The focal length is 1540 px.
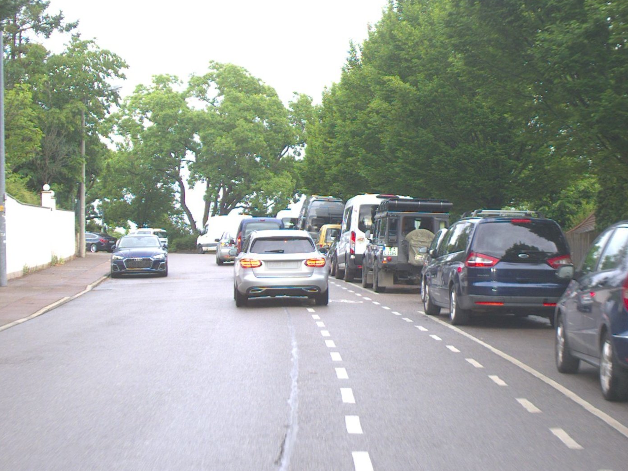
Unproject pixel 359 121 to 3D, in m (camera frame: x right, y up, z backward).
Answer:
(1.42, 3.51, -47.82)

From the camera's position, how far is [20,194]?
41193 millimetres

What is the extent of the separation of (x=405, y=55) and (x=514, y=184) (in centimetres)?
429

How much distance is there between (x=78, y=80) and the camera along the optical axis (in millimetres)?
76749

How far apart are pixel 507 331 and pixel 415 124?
16.1m

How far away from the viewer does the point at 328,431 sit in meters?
11.4

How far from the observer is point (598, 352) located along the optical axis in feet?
47.3

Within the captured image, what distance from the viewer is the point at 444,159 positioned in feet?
123

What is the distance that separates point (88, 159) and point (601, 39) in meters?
55.3

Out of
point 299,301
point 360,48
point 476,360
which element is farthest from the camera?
point 360,48

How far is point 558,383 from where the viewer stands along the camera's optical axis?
591 inches

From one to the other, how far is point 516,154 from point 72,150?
43619 millimetres

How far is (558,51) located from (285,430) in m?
12.6

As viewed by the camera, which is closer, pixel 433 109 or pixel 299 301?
pixel 299 301

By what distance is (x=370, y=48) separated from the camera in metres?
46.8

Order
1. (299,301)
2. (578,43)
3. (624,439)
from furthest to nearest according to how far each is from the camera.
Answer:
(299,301) → (578,43) → (624,439)

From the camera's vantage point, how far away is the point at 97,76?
7576 cm

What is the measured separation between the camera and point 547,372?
1614 centimetres

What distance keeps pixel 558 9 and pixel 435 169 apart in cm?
1501

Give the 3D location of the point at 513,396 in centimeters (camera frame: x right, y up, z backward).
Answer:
(178, -143, -1375)

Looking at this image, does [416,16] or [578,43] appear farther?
[416,16]

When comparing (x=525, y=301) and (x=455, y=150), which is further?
(x=455, y=150)

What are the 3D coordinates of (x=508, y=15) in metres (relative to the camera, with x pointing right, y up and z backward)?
(2.92, 3.28, -23.21)
